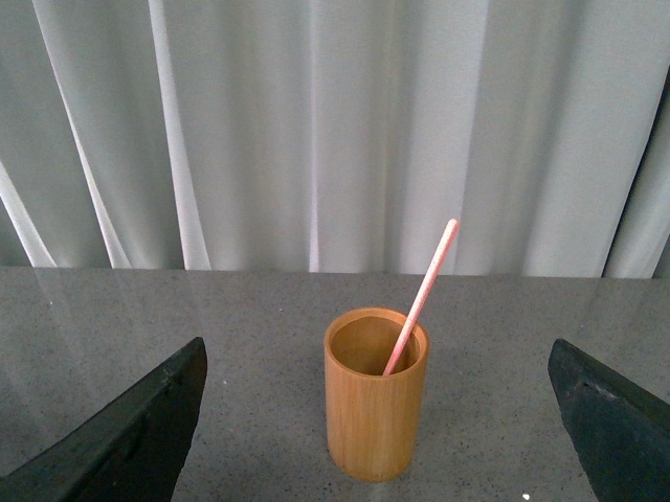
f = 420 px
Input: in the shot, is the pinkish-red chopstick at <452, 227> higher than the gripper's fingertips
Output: yes
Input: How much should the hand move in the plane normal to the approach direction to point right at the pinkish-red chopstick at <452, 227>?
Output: 7.8 centimeters to the right / 6.6 centimeters down
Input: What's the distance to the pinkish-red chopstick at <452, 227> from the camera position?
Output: about 30.8 centimeters
